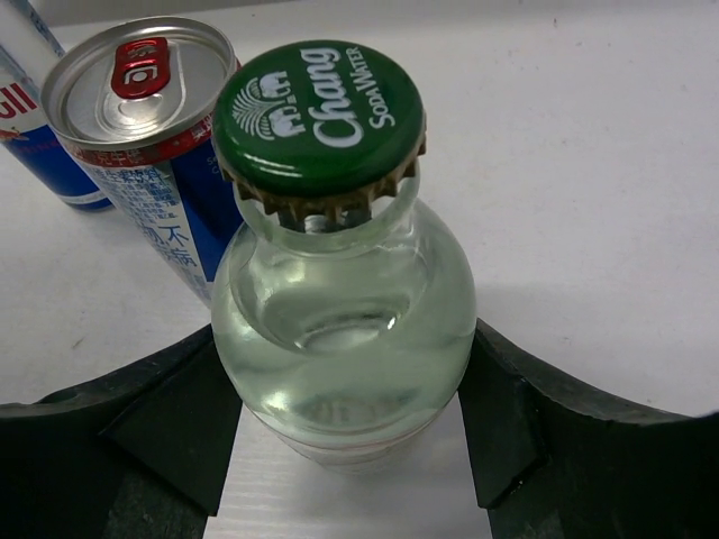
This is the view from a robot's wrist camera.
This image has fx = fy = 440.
<question>What's the depth of point (260, 18) in this frame?</question>
<answer>35.4 centimeters</answer>
<question>What's the distance to point (370, 444) from the camera position?</question>
<answer>10.1 centimeters</answer>
<question>I want to know how far point (391, 323) is from the camera.</question>
<answer>9.2 centimeters</answer>
<question>Give me the depth of point (300, 142).</question>
<answer>6.7 centimeters</answer>
<question>How far is point (683, 24) from where the picture was taken?</question>
<answer>31.8 centimeters</answer>
<question>How far away does point (6, 368) sit from the point where this was shot?</question>
<answer>22.1 centimeters</answer>
<question>What's the straight distance from point (260, 18) over to point (683, 24)?</question>
<answer>32.0 centimeters</answer>
<question>Give me the depth of point (96, 373).</question>
<answer>21.7 centimeters</answer>
